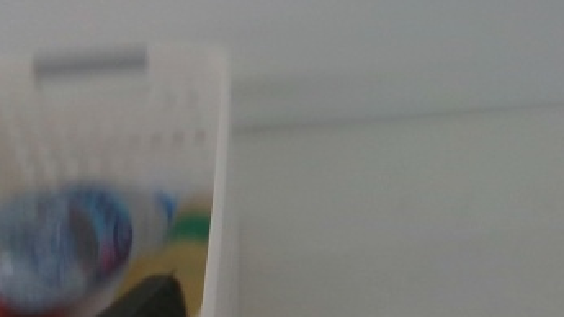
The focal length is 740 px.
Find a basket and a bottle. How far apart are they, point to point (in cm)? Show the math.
Basket: pixel (113, 115), depth ≈ 51.0 cm
Bottle: pixel (58, 237), depth ≈ 42.9 cm
Gap across the image ≈ 7.2 cm
Depth gap = 51.0 - 42.9 = 8.1 cm
Total distance = √(gap across the image² + depth gap²) = √(7.2² + 8.1²) = 10.8 cm
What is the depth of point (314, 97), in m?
0.648
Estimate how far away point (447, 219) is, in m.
0.570
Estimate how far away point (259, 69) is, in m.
0.624
